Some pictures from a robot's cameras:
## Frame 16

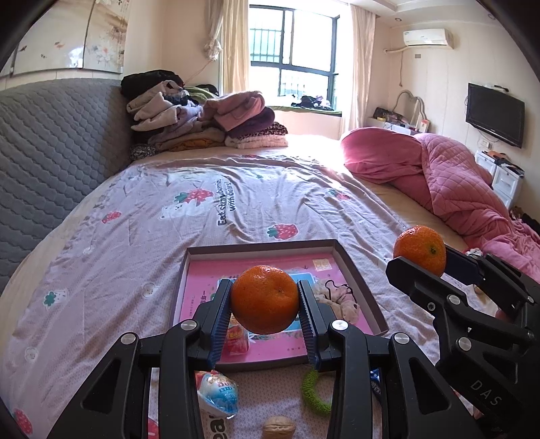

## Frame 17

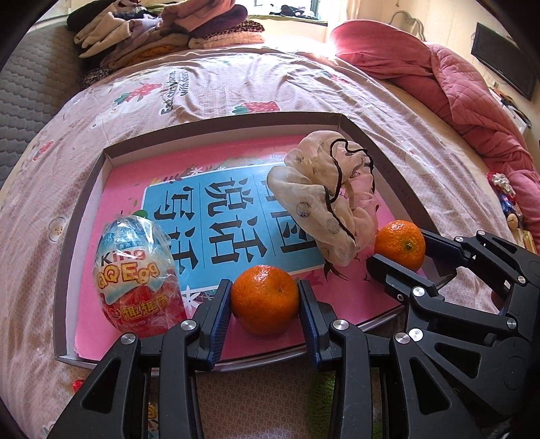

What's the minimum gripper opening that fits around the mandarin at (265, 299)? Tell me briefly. The mandarin at (265, 299) is roughly 3.5 cm across.
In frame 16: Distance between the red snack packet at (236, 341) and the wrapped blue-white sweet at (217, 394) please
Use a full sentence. As the crow flies, the red snack packet at (236, 341) to the wrapped blue-white sweet at (217, 394) is 7.6 cm.
